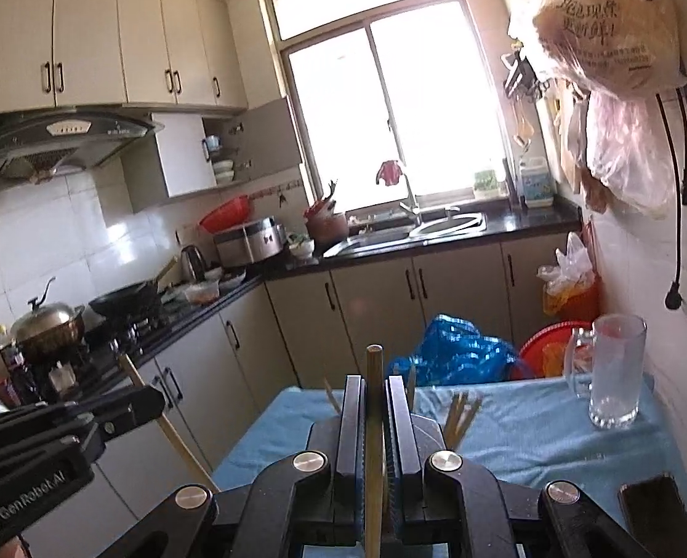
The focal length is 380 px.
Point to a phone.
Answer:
[661,525]

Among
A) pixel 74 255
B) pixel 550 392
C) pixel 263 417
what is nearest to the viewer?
pixel 550 392

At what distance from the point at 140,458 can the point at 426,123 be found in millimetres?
2036

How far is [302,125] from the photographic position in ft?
7.02

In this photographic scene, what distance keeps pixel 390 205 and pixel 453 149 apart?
19.28 inches

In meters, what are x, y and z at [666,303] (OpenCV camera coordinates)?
(0.594, 0.042, 0.509)

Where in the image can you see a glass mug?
[615,374]

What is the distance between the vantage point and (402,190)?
6.829ft

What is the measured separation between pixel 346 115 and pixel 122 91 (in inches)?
49.89

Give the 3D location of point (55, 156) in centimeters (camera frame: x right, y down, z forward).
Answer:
(-107.9, -45.9, 105.0)

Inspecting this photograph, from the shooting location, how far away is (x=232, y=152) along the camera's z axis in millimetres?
2231

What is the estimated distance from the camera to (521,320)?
1.44 meters

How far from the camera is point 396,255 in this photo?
1.55 meters

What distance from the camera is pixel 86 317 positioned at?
1.37 metres

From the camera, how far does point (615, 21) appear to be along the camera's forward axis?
0.32 meters

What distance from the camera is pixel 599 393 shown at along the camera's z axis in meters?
0.43

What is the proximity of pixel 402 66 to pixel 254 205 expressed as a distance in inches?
48.28

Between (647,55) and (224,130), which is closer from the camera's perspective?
(647,55)

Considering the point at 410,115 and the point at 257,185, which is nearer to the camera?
the point at 410,115
